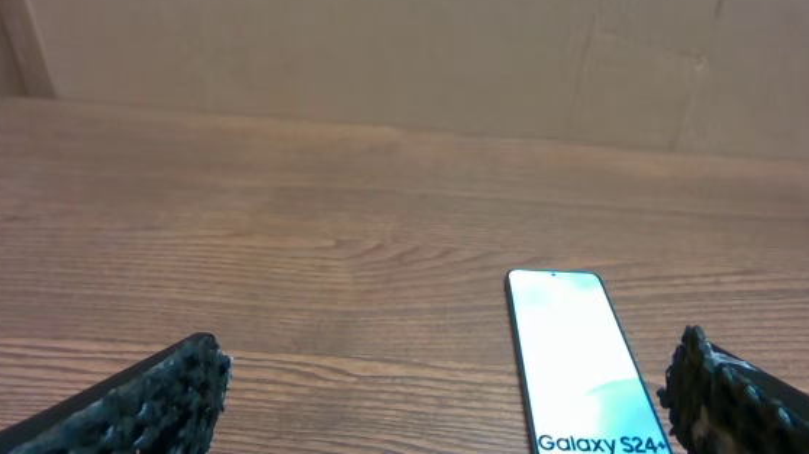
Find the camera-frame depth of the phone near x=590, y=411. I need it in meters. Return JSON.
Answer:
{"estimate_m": 0.270}
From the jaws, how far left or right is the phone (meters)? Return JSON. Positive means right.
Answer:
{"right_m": 0.079}
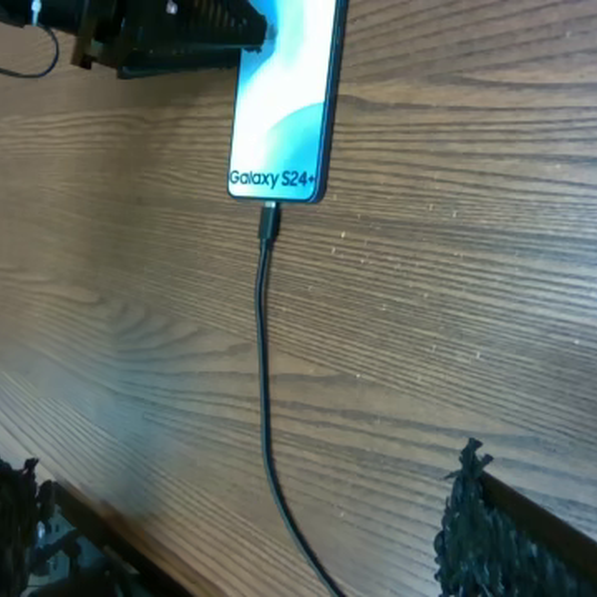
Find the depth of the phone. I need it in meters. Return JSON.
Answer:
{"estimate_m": 0.322}
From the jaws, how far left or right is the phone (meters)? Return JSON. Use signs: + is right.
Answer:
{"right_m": 0.024}
